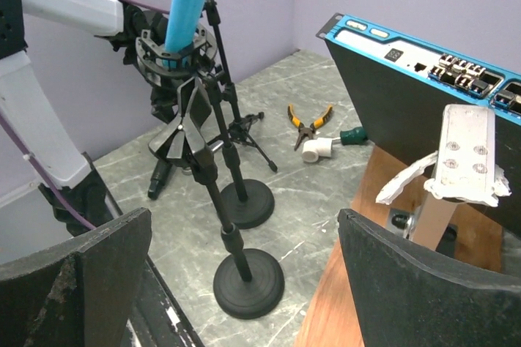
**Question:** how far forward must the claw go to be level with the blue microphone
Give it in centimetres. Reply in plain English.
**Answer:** The blue microphone lies ahead of the gripper tips, along the gripper axis, by 29.0 centimetres.

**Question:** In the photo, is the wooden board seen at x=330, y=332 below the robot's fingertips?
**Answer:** Yes.

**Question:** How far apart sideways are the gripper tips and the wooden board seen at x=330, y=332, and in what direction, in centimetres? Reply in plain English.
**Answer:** Lining my fingers up with the wooden board takes a sideways move of 10.5 centimetres right.

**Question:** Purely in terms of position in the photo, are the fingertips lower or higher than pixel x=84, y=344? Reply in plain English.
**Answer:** The fingertips are higher in the photo.

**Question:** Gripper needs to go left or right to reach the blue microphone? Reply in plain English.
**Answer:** With respect to the fingers, the blue microphone is located on the left.

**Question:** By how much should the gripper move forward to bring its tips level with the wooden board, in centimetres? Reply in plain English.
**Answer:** The wooden board lies ahead of the gripper tips, along the gripper axis, by 2.7 centimetres.

